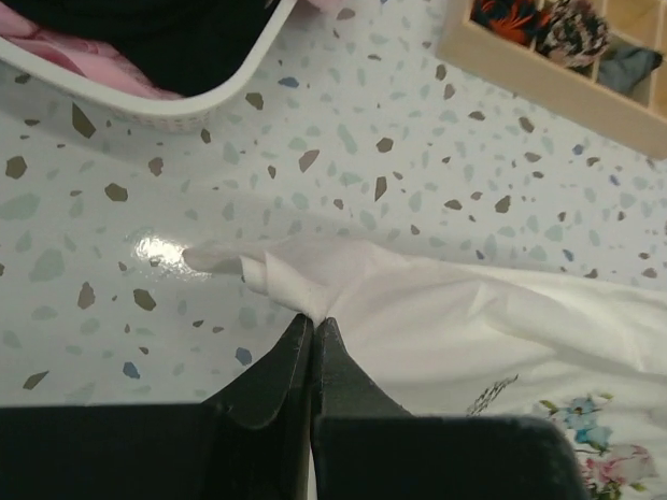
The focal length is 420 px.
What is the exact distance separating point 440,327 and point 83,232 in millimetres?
285

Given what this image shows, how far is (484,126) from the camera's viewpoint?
44.8 centimetres

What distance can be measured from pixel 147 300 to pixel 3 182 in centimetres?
14.4

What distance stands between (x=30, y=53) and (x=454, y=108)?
0.366m

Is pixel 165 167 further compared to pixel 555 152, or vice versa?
pixel 555 152

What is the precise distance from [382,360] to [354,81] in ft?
0.946

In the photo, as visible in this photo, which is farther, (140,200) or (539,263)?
(539,263)

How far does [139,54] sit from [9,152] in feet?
0.440

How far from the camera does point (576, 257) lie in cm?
44.6

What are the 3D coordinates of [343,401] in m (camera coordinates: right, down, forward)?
(0.002, 0.028, 0.076)

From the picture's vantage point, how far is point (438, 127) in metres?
0.434

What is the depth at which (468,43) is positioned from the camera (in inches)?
16.46

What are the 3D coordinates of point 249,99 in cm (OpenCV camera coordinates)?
(-7.8, -13.9, 39.0)

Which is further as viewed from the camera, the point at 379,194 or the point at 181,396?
the point at 379,194

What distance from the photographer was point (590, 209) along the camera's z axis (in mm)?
462

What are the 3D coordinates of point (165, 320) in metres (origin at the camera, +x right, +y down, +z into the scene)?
(-0.136, 0.057, 0.338)

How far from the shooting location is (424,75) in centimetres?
44.2

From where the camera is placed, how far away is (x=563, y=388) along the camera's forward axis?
336 millimetres

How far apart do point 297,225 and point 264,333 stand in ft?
0.327

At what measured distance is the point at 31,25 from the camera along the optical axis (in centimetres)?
29.0

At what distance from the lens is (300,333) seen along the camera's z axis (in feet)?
0.393

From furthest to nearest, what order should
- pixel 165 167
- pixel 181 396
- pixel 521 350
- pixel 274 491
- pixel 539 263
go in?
pixel 539 263 > pixel 165 167 > pixel 181 396 > pixel 521 350 > pixel 274 491

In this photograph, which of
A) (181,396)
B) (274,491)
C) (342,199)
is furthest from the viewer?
(342,199)
